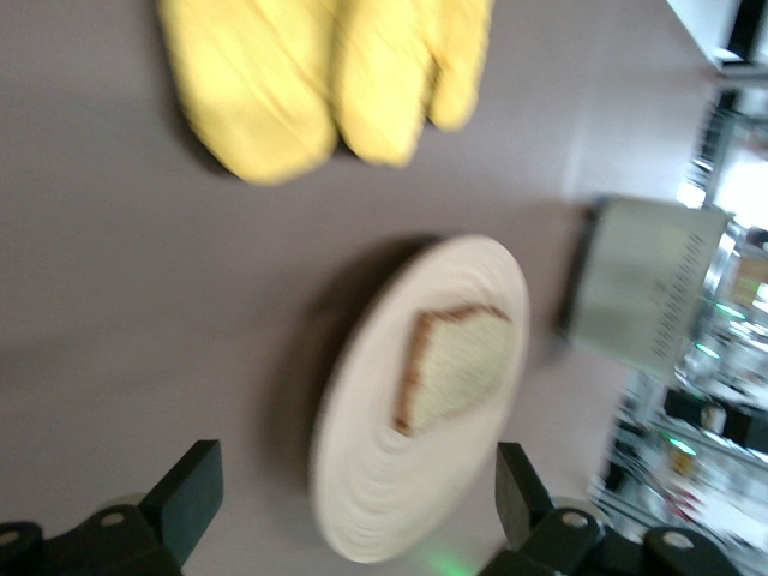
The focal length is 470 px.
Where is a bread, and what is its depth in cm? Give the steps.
Location: (462, 367)
Edges: (444, 417), (470, 304)
Size in the image = √((470 − 444)² + (417 − 304)²) = 116 px
True size ≈ 11.8 cm
Distance from the camera = focal length × true size ÷ size in the image = 470 × 11.8 ÷ 116 = 47.8 cm
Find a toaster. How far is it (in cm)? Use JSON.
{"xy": [649, 288], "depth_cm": 65.2}
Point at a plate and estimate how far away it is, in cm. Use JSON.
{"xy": [360, 479], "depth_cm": 38.1}
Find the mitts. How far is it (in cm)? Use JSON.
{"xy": [325, 73], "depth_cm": 25.2}
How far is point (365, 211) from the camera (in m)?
0.334
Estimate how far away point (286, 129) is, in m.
0.241
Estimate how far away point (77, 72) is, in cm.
18.6
